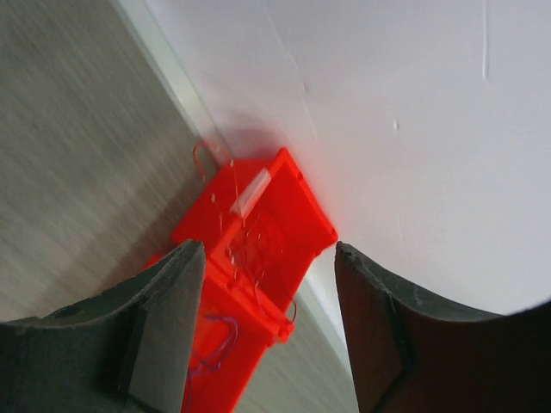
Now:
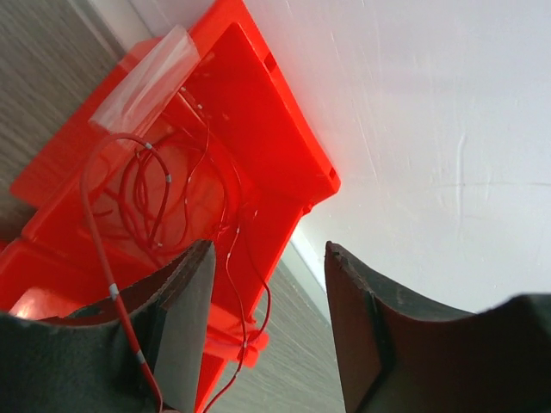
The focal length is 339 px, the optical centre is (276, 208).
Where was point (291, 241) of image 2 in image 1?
[307, 277]
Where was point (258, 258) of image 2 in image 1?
[286, 284]
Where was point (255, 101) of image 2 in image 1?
[290, 191]
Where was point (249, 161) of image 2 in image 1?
[281, 222]
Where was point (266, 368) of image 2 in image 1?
[286, 373]
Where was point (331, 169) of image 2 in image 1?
[332, 229]
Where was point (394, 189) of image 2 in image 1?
[370, 242]
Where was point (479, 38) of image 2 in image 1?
[396, 175]
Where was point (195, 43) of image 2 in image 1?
[270, 174]
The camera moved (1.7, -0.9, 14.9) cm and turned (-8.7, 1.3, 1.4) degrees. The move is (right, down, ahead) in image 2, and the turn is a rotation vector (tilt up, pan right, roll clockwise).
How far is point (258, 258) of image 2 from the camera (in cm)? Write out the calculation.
Match in image 1: (286, 284)
Lens distortion: small
Corrected for the turn = (286, 284) rotated by (8.7, -1.3, -1.4) degrees = (279, 231)
Shift in y = 231 − 258 = -27 px
Pixels from centre = 231 − 208 = 23 px
Depth = (focal length × move down − pixels from centre × move ahead) ÷ shift = (339 × (-0.9) − 23 × 14.9) ÷ (-27) = (-305.1 − 342.7) ÷ (-27) = -647.8 ÷ (-27) = 24.0 cm
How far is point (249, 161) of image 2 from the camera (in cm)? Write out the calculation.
Match in image 1: (281, 222)
Lens distortion: small
Corrected for the turn = (281, 222) rotated by (8.7, -1.3, -1.4) degrees = (273, 170)
Shift in x = 273 − 249 = 24 px
Pixels from centre = 273 − 276 = -3 px
Depth = (focal length × move right − pixels from centre × move ahead) ÷ shift = (339 × 1.7 − (-3) × 14.9) ÷ 24 = (576.3 − (-44.7)) ÷ 24 = 621 ÷ 24 = 25.9 cm
